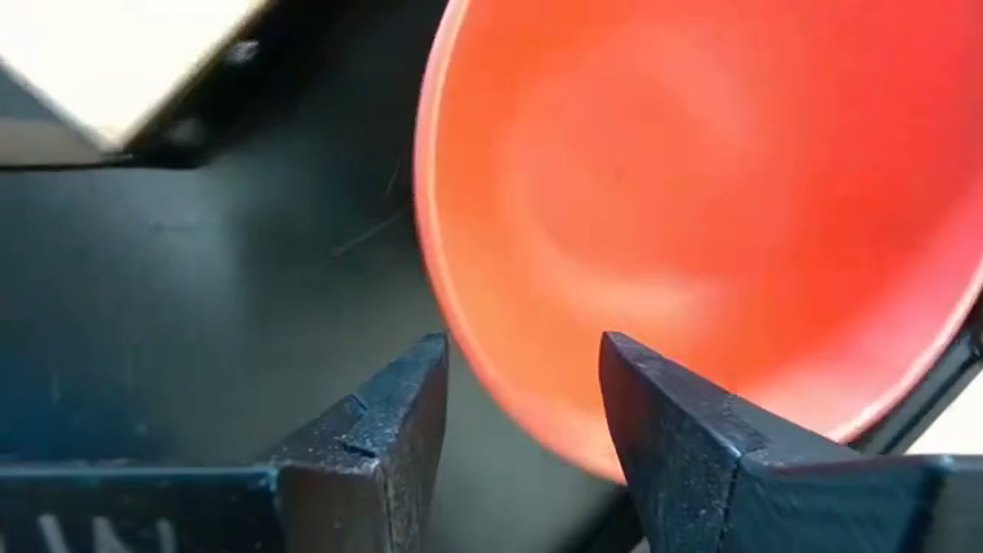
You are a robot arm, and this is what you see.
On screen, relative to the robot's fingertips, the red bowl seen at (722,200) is higher.
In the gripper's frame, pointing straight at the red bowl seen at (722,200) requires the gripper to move up.
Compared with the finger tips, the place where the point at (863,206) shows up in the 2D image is higher.
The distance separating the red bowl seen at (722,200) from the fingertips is 10.5cm.
